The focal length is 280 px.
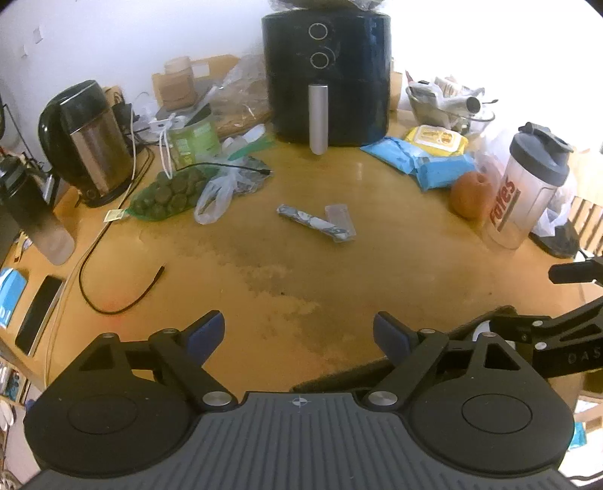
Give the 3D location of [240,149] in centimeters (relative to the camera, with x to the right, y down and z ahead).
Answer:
(-11.1, -19.3, 49.6)

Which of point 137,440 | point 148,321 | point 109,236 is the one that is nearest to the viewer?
point 137,440

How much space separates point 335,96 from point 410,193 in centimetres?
22.0

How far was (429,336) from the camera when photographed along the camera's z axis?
97 mm

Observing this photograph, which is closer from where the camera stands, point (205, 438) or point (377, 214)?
point (205, 438)

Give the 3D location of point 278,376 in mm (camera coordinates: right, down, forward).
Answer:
(-22, 132, 277)

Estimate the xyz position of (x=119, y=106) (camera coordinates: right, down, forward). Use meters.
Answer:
(-0.483, -0.392, 0.565)

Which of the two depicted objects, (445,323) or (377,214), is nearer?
(445,323)

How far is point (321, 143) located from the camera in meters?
0.467

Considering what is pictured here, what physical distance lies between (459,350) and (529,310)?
1.110 ft

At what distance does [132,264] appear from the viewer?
38.5cm

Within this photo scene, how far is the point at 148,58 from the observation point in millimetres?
744

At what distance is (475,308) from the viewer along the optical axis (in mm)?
304

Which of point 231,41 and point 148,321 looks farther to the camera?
point 231,41

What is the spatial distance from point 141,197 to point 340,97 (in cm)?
40.0

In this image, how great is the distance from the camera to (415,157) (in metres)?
0.465

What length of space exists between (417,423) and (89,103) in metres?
0.630

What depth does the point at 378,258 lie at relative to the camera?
365mm

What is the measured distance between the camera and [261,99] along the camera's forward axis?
61.3cm

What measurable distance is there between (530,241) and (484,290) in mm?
170

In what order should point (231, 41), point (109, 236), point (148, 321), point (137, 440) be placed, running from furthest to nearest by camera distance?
1. point (231, 41)
2. point (109, 236)
3. point (148, 321)
4. point (137, 440)

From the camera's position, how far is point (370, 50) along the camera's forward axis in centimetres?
38.7

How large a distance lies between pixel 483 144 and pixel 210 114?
21.48 inches
